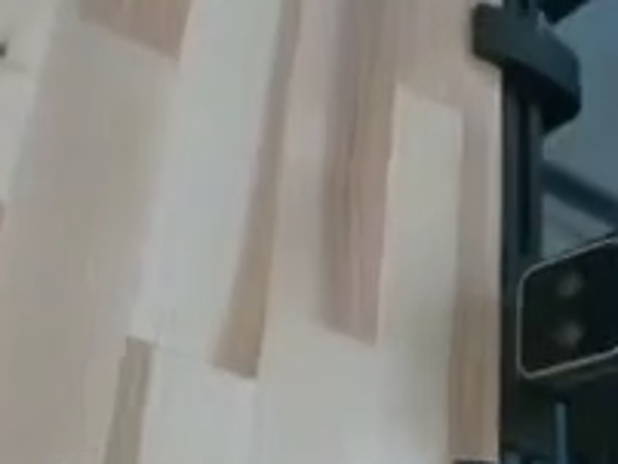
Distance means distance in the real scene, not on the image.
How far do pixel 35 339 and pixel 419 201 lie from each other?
162 millimetres

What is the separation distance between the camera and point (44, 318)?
0.880ft

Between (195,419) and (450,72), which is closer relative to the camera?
(195,419)

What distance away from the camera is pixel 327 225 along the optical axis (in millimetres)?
342

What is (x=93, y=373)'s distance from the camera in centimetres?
27.0

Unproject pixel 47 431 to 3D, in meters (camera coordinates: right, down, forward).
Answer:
(-0.070, 0.053, 0.255)

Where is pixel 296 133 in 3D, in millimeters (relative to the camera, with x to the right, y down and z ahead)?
(-5, -33, 351)

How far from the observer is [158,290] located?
11.54 inches

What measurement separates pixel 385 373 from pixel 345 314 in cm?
2.3

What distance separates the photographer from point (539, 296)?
35.7cm

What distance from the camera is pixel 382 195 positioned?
1.193 feet

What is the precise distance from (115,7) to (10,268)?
10.4 centimetres

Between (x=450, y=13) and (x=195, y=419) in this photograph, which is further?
(x=450, y=13)

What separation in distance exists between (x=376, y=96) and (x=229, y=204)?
0.089 meters

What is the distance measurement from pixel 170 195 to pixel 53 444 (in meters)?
0.090

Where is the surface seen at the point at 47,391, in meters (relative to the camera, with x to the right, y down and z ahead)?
(-0.071, 0.043, 0.260)

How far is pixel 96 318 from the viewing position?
0.912 feet

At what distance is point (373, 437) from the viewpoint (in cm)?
31.7

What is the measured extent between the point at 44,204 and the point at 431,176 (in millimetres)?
156

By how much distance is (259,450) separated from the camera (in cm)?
29.1
